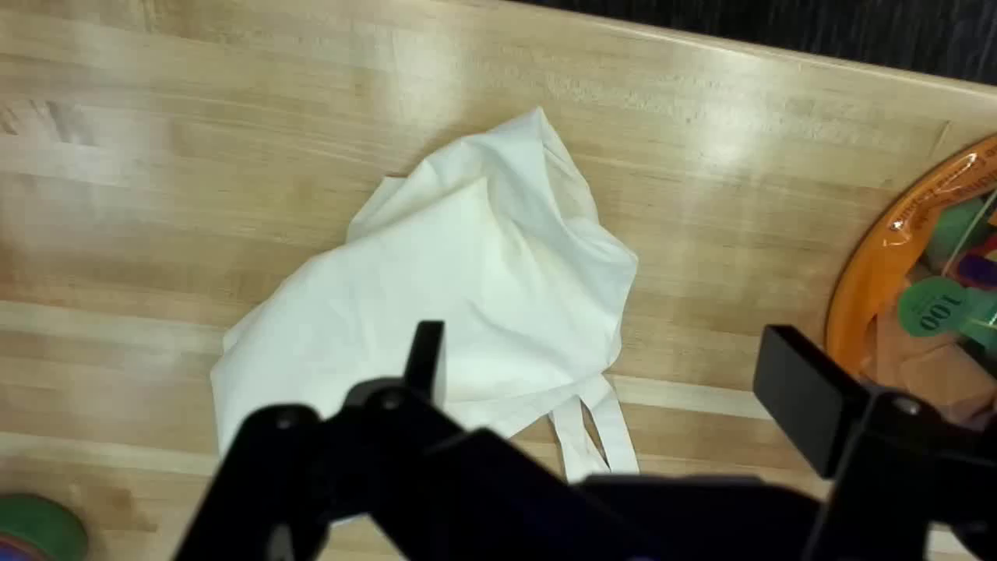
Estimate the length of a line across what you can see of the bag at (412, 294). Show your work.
Actual span ≈ 22.3 cm
Endpoints: (272, 295), (627, 294)
Apparent span = √((627 − 272)² + (295 − 294)²) = 355 px
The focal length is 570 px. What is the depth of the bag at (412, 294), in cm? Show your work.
Distance from the camera = focal length × actual span / apparent span = 570 × 22.3 / 355 = 35.8 cm
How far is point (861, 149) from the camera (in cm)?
40.3
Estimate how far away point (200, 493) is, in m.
0.515
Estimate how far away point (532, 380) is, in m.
0.379
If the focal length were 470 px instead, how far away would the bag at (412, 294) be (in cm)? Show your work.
Distance from the camera = focal length × actual span / apparent span = 470 × 22.3 / 355 = 29.5 cm
